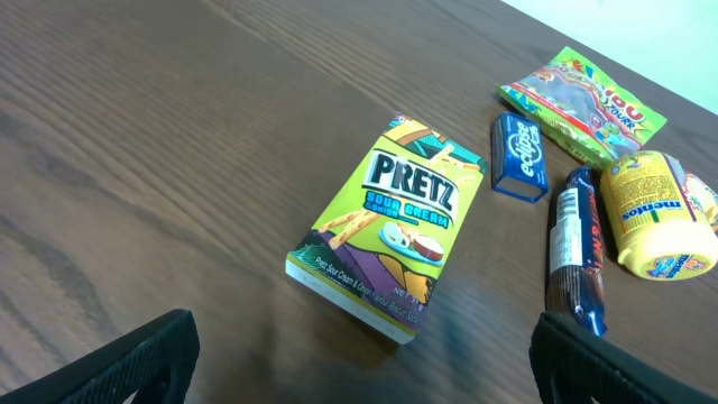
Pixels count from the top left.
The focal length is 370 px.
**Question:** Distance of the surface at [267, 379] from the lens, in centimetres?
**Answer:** 18 centimetres.

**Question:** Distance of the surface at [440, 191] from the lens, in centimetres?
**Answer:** 24 centimetres.

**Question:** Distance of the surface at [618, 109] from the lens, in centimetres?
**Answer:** 40 centimetres.

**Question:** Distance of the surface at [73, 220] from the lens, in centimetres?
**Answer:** 20 centimetres.

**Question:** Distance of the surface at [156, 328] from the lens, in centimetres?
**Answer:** 8 centimetres.

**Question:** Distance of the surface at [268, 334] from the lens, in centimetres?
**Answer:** 19 centimetres.

